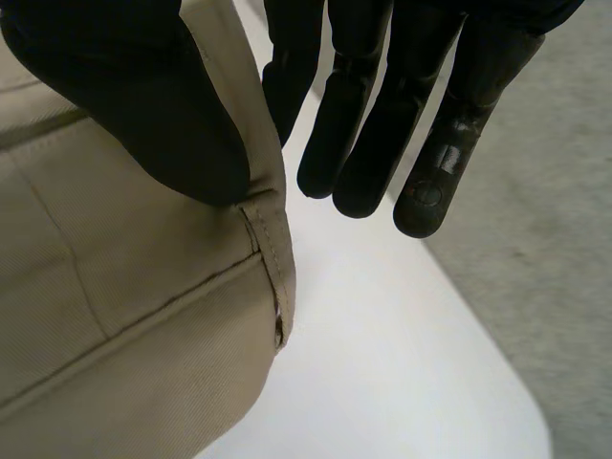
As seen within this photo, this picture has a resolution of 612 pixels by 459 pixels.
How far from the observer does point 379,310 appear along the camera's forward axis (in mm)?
456

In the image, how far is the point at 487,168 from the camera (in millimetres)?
539

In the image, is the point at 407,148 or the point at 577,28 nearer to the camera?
the point at 577,28

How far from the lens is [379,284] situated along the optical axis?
479 mm

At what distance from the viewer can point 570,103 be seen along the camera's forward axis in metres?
0.474

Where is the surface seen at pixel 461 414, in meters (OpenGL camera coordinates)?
(0.199, -0.236, -0.469)

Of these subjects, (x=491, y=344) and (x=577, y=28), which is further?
(x=491, y=344)

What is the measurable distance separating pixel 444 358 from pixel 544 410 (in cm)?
23.3

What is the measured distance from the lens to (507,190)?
53.2cm

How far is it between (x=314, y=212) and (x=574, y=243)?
35.8cm

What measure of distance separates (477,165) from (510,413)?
0.362 meters

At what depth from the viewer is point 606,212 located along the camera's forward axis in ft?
1.575

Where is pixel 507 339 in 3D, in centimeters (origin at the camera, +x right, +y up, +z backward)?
(31.7, -17.6, -57.8)

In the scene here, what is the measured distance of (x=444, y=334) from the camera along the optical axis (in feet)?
1.709

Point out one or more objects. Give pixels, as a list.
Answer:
- cloth (116, 316)

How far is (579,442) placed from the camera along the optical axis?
561 mm

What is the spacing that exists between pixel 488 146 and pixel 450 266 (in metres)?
0.190
